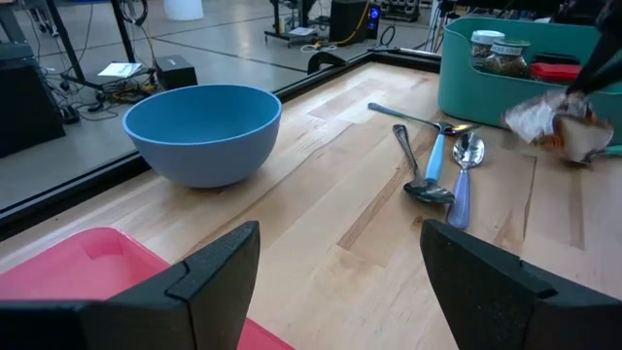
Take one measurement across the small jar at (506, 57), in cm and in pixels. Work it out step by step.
Actual size ≈ 4.7 cm
Opposite edges: (505, 75), (508, 40)
Apparent size = √((508 - 505)² + (75 - 40)²) = 35 px
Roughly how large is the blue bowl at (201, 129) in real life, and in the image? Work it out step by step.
Actual size ≈ 12.6 cm
Opposite edges: (129, 136), (276, 136)
Apparent size = 276 - 129 = 147 px
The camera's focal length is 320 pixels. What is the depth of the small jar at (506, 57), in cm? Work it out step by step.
Distance = focal length · actual size / apparent size = 320 · 4.7 / 35 = 43.0 cm
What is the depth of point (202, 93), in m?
0.366
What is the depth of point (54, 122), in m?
2.278
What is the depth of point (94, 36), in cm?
385.8
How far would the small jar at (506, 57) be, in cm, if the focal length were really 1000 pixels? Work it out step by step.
Distance = focal length · actual size / apparent size = 1000 · 4.7 / 35 = 134.3 cm
